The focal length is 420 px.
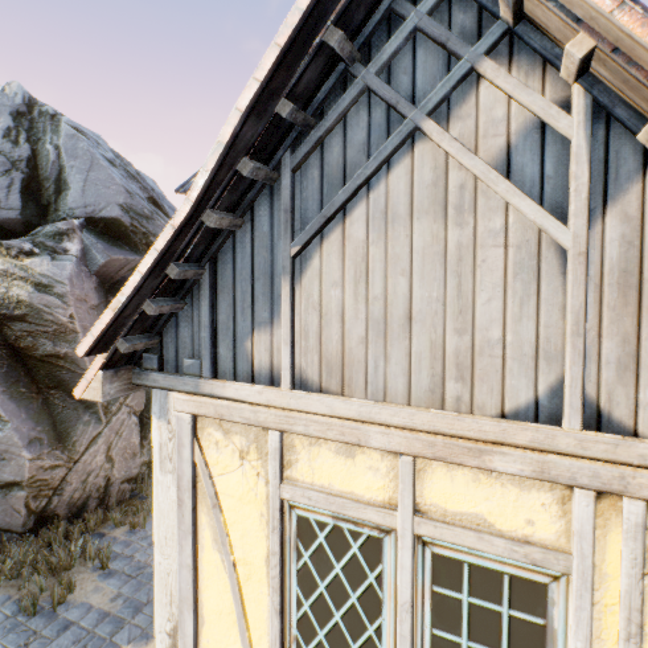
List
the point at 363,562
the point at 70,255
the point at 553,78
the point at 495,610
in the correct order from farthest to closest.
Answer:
1. the point at 70,255
2. the point at 363,562
3. the point at 495,610
4. the point at 553,78

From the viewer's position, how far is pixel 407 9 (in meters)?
2.13

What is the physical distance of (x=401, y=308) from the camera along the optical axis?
94.4 inches

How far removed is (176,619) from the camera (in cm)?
344

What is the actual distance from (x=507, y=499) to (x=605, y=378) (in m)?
0.79

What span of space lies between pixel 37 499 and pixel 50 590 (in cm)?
128

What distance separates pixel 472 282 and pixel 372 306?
22.8 inches

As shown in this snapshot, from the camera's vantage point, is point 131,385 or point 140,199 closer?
point 131,385

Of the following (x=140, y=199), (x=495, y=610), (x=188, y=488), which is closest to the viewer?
(x=495, y=610)

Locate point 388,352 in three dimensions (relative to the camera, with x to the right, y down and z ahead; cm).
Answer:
(37, 15, 247)

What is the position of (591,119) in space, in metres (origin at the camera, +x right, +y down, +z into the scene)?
(1.25, -0.96, 1.87)

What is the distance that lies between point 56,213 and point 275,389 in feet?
21.0

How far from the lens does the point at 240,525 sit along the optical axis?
3.06 metres

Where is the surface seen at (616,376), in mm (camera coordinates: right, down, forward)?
(1379, 238, 1989)

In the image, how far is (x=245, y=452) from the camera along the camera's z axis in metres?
2.97

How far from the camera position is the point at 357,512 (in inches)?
103

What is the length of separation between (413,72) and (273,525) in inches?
114

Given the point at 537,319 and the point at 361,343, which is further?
the point at 361,343

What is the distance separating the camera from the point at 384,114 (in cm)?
230

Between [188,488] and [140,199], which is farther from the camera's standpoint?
[140,199]

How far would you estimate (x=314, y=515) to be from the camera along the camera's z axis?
279cm

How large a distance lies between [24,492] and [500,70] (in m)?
7.33

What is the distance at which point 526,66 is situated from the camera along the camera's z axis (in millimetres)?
1963
